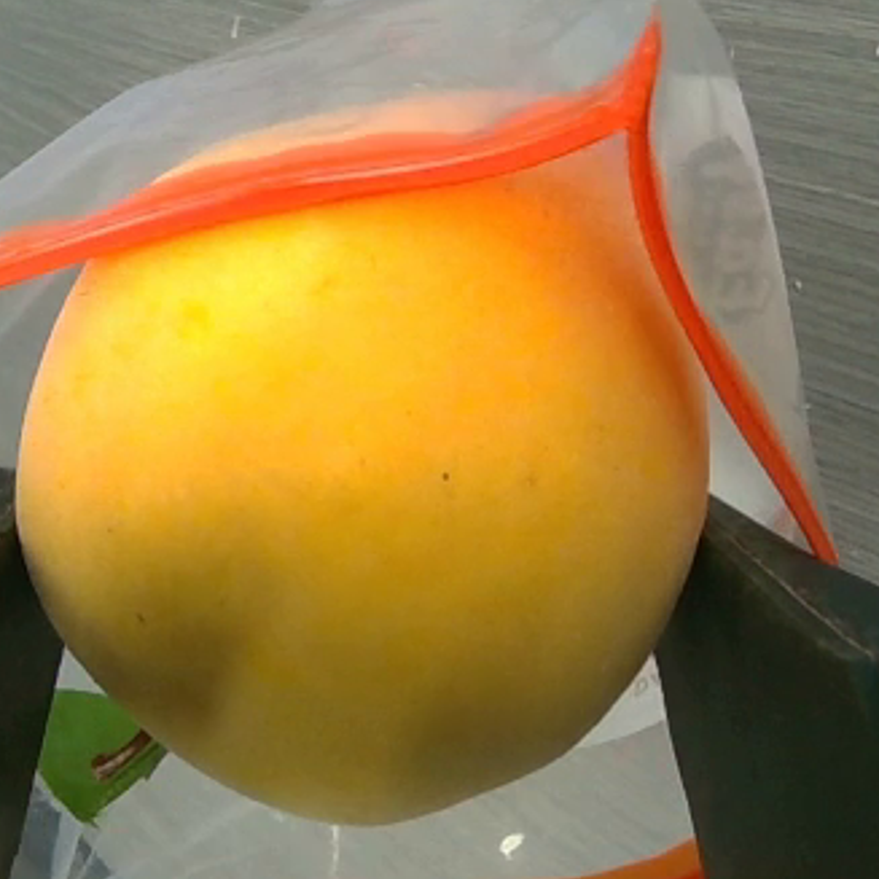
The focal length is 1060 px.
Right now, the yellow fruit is 5 centimetres from the gripper tips.
